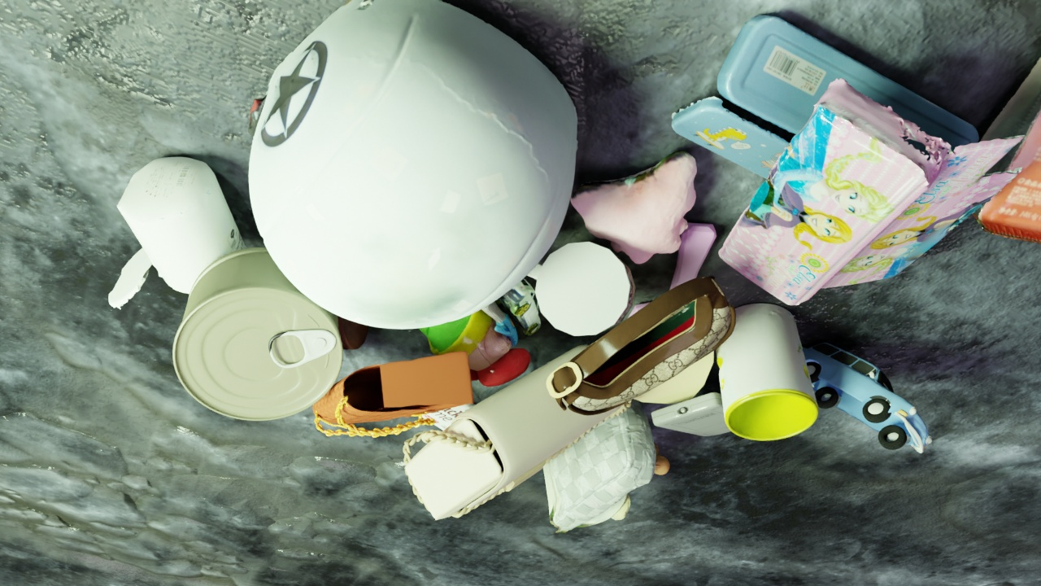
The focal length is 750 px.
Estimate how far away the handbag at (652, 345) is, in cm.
61.5
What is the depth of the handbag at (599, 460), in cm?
86.7
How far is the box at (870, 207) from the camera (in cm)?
53.9
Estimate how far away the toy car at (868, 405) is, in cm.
71.6
